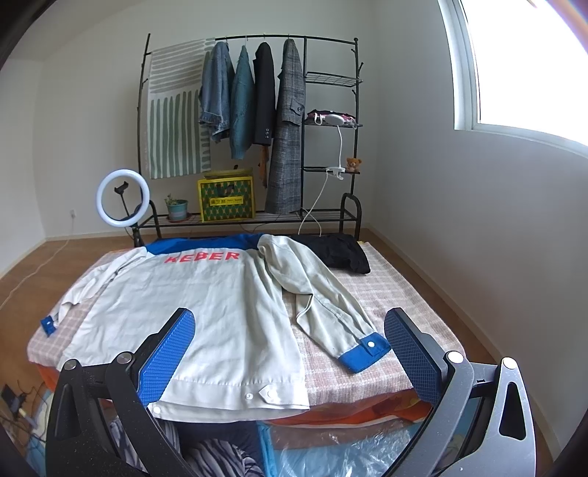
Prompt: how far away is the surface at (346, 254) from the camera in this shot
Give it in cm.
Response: 67

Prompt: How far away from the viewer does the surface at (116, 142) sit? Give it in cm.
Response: 132

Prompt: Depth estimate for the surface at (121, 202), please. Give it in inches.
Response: 61

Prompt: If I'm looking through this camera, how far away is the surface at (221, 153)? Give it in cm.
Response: 127

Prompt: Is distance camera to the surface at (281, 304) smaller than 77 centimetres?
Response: yep

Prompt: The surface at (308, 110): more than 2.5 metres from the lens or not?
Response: nope

